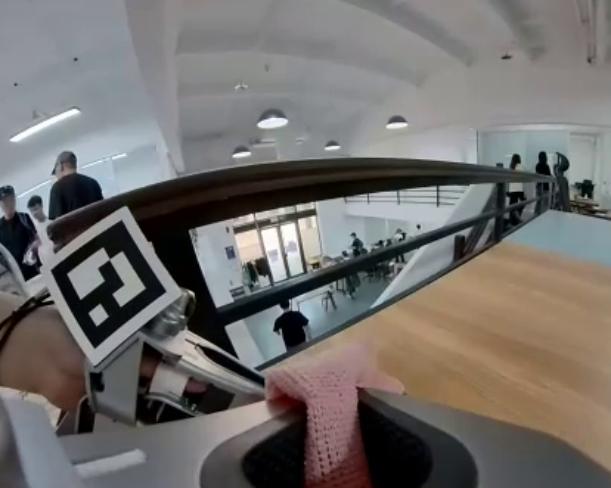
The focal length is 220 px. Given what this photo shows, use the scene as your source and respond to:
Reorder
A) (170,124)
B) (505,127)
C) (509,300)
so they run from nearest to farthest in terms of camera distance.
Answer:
(509,300) → (170,124) → (505,127)

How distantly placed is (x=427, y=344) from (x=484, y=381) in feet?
0.310

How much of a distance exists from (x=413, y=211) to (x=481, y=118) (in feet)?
9.940

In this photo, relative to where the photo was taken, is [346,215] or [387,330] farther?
[346,215]

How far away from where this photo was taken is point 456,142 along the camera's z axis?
15.784ft

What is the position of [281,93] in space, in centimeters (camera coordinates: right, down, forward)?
(-65.7, -353.8, 492.0)

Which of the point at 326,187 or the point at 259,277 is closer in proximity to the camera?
the point at 326,187

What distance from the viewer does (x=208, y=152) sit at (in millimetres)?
6494

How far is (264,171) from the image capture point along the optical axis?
0.399 m

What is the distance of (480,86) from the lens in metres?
3.687

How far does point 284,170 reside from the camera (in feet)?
1.349

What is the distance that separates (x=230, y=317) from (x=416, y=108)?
6.750 metres

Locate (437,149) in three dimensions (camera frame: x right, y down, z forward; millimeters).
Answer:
(3436, -2663, 5234)

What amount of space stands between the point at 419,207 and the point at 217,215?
21.327 feet

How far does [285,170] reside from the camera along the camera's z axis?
1.350ft

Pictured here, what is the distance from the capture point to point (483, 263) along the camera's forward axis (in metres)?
0.466

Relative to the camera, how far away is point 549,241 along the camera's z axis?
20.75 inches
